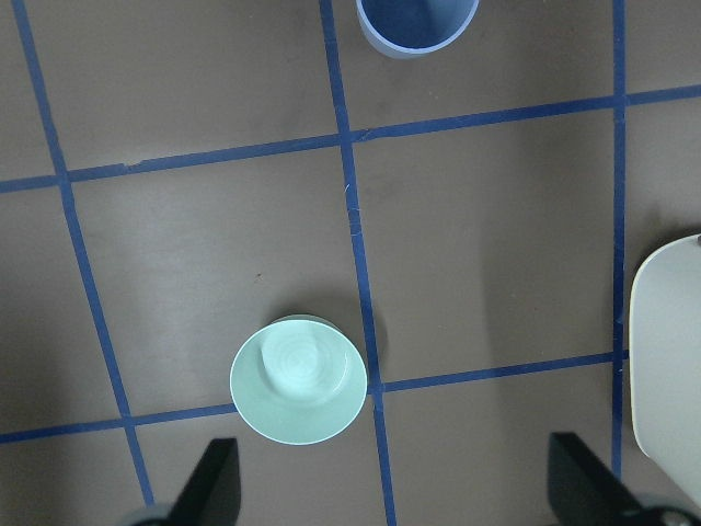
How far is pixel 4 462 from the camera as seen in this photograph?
50.4 centimetres

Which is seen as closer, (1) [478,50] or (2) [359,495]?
(1) [478,50]

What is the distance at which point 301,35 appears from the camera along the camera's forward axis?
411 millimetres

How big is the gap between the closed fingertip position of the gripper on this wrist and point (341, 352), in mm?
316

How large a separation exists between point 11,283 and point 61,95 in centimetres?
17.5

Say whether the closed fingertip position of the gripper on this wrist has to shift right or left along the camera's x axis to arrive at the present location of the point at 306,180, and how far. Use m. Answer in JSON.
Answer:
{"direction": "left", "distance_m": 0.052}

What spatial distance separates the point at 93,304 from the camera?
0.464 metres

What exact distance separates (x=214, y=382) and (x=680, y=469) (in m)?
0.417

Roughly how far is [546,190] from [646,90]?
0.378 feet

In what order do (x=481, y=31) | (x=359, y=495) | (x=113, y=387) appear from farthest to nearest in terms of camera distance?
(x=359, y=495)
(x=113, y=387)
(x=481, y=31)

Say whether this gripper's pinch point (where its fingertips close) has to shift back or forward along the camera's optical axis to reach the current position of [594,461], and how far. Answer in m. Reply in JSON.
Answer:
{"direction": "back", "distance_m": 0.035}

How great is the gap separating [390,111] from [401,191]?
68 millimetres

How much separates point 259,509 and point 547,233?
39.6 cm

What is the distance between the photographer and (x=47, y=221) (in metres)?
0.444

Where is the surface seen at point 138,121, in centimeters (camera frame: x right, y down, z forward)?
(-17.9, -11.8, 42.5)

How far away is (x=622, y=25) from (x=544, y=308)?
0.248 meters

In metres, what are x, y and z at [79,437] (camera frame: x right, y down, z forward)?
(-0.268, 0.172, 0.499)

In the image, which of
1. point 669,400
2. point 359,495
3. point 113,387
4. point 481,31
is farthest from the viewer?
point 359,495

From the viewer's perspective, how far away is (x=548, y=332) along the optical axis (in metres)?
0.483

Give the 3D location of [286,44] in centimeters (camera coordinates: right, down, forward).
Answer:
(-5.4, -17.7, 41.2)

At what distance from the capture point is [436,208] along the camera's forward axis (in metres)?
0.450

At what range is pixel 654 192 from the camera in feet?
1.483

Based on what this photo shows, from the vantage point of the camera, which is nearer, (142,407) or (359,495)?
(142,407)

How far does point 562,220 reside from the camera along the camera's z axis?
456 millimetres

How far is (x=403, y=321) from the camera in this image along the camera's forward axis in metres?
0.477

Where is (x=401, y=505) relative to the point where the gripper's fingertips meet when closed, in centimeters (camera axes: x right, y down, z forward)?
(3.9, 19.4, 36.9)

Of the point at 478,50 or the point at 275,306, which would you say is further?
the point at 275,306
